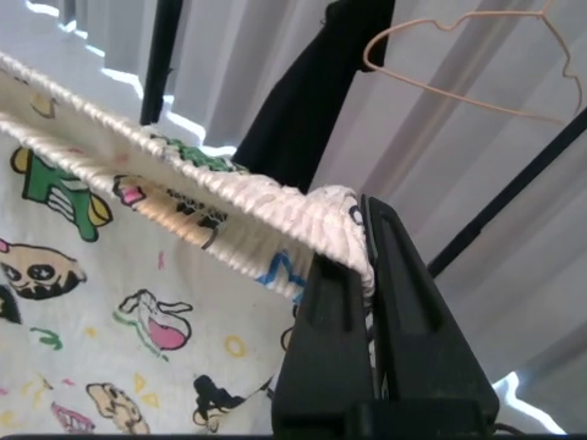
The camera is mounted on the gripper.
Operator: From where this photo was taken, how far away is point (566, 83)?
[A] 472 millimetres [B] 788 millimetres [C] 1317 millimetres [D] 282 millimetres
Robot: B
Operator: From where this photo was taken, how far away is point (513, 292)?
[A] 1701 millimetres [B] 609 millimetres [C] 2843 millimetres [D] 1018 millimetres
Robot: D
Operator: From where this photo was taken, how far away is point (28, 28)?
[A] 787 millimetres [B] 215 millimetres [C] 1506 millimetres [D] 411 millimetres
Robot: C
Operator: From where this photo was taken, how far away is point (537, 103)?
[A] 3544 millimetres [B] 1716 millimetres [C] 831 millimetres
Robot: C
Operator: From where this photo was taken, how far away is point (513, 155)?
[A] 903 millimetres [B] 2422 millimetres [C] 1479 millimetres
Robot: A
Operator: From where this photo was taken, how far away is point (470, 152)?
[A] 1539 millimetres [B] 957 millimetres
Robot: B
